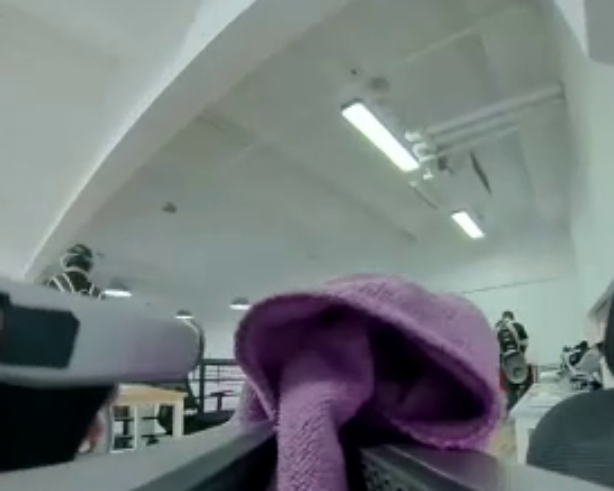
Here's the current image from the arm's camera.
<question>Estimate how far from the lens the spot at column 431, row 339 is. A rough figure will do. Reply in plain English.</question>
<answer>Its depth is about 9 centimetres.</answer>
<question>Quick one: the spot at column 536, row 142 or the spot at column 258, row 445, which is farther out from the camera? Reply in plain English.</question>
<answer>The more distant is the spot at column 536, row 142.</answer>
<question>What's the z-distance of the spot at column 370, row 43 from the camera? A rough figure will do. Reply in plain English.</question>
<answer>About 224 centimetres from the camera.</answer>
<question>I want to know how far the spot at column 429, row 39 is from the camera. A rough figure will do. Reply in plain English.</question>
<answer>212 centimetres.</answer>
<question>distance camera the spot at column 303, row 346
A rough figure will do. Reply in plain English.</question>
<answer>Looks like 10 centimetres.</answer>
<question>dist the spot at column 370, row 43 to the spot at column 258, row 445? A rough figure will do. Reply in plain English.</question>
<answer>Around 267 centimetres.</answer>
